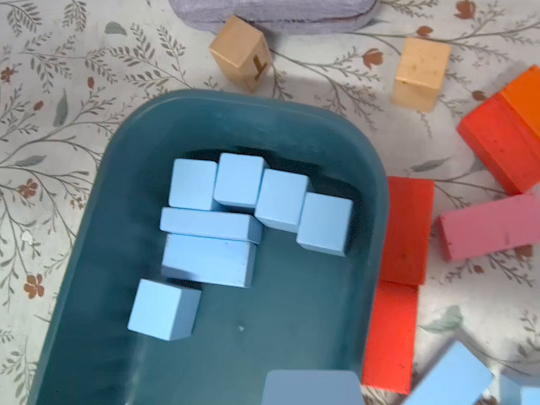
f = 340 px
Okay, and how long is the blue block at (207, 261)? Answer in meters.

0.064 meters.

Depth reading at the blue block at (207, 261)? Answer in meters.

0.225 meters.

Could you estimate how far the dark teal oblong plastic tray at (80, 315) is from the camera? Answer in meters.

0.193 meters.

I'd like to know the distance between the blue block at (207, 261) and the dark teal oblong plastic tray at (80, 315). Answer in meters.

0.076 meters.

